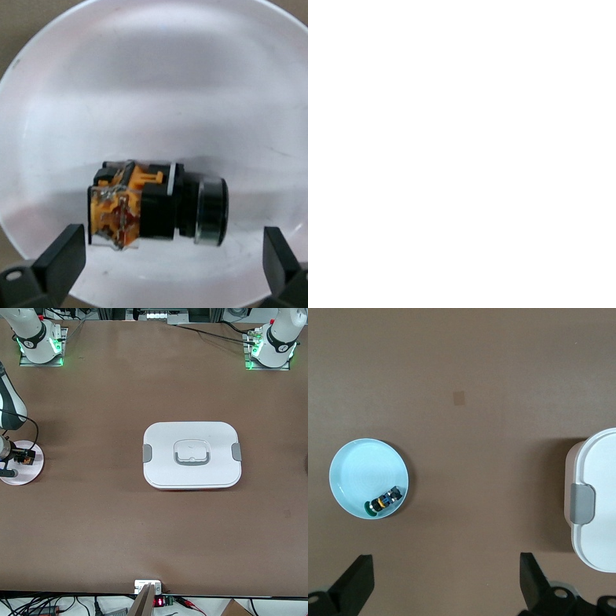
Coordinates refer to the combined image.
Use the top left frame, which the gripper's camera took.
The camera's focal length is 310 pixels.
**Question:** Which way and how far, horizontally and vertically, to line the fingers up with the plate @ (172, 74)?
**Answer:** Left 0.1 cm / up 8.4 cm.

**Question:** Tell me whether the orange switch @ (156, 204) is above or below the gripper axis in the wrist view, and how far.
**Answer:** Up 2.5 cm.

